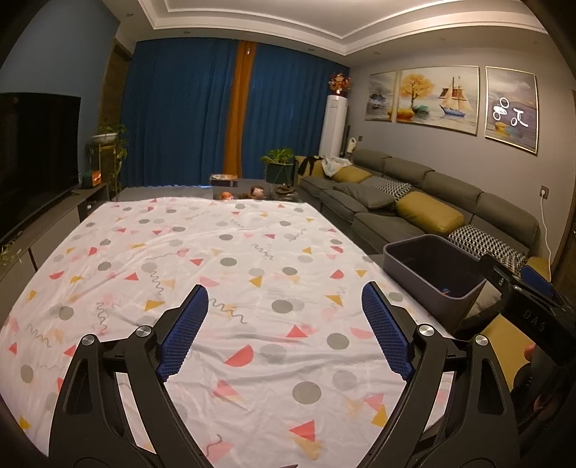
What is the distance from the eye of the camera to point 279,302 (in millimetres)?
328

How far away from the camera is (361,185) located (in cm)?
216.4

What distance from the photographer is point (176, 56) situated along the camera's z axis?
2194 millimetres

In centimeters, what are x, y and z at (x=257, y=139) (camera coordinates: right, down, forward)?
(-43.8, -139.8, 317.4)

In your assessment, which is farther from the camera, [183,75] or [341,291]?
[183,75]

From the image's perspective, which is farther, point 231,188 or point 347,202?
point 347,202

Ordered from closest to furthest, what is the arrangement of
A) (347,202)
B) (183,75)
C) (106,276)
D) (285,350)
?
(285,350) < (106,276) < (347,202) < (183,75)

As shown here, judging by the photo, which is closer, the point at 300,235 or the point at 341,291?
the point at 341,291

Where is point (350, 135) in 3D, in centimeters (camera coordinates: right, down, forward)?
(108.6, -157.5, 331.1)

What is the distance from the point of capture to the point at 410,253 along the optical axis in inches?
20.07

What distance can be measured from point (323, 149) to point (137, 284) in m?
3.481

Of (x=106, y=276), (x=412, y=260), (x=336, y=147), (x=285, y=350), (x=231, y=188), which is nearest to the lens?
(x=285, y=350)

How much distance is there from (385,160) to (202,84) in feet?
9.093

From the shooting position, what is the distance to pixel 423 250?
0.523 m

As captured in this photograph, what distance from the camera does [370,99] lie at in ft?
8.927

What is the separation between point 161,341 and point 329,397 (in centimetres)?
21.3

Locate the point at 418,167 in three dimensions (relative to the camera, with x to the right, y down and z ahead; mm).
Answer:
(1413, -666, 1967)

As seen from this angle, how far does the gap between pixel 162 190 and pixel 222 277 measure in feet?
10.073

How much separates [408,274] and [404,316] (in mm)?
357

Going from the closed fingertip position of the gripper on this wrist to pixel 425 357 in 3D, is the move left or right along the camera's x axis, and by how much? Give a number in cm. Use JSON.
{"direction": "right", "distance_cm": 4.7}

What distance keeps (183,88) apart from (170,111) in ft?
1.284

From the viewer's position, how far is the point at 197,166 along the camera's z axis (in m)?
3.041

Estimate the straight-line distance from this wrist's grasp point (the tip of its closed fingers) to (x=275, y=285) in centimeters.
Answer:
24.6

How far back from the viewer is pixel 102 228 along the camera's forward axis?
1.402 feet

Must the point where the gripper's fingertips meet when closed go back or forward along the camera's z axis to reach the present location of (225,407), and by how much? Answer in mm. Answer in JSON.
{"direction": "forward", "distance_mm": 32}

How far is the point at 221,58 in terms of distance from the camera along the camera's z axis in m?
2.451

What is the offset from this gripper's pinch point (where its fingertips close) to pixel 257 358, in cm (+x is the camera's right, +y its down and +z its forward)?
(-3.4, 11.9, 9.9)
